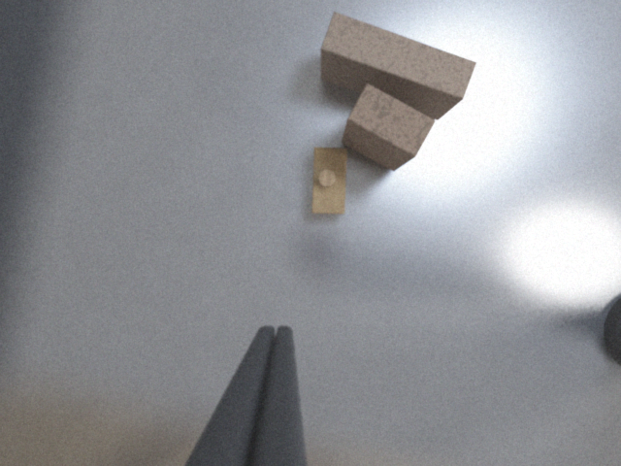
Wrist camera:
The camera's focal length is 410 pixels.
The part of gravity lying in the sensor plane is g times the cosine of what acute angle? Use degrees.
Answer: 88°.
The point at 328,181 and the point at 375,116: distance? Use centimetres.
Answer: 8.7 centimeters.
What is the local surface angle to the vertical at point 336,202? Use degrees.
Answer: 90°.
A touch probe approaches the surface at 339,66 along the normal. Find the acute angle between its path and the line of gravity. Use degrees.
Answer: 90°.
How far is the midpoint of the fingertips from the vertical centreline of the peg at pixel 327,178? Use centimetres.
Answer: 7.2 centimeters.
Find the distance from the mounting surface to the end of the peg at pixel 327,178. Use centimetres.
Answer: 0.9 centimeters.
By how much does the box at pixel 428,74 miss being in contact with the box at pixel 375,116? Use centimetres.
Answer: 2.2 centimeters.
